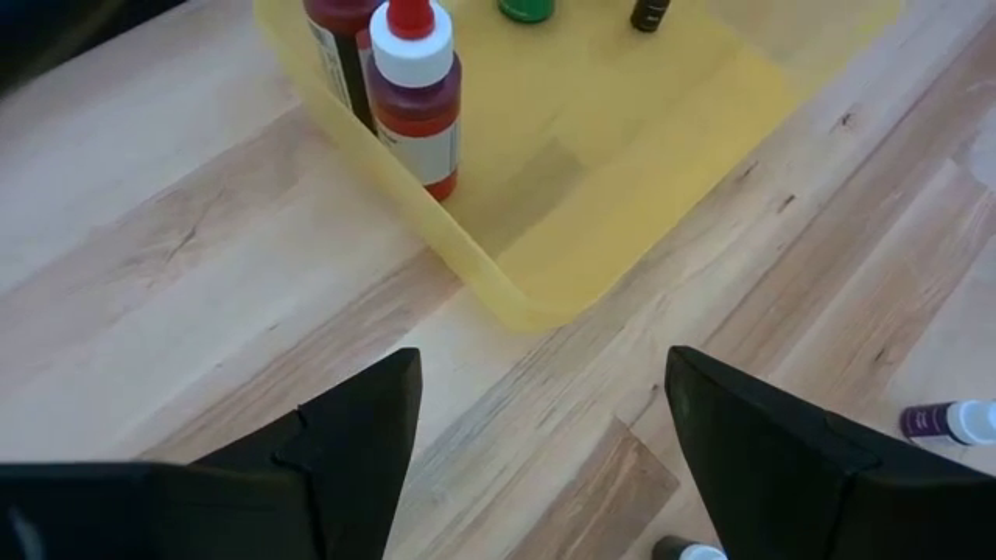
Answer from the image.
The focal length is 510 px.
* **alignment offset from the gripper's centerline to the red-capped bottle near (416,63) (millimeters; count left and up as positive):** 37, 67
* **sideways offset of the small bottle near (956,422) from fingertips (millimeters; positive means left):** -186
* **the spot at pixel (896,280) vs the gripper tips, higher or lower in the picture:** higher
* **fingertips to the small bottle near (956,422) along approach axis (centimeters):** 8.7
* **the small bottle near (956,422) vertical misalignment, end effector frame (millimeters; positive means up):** -74
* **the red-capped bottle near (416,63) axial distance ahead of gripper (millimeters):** 77
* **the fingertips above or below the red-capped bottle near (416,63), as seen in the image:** below
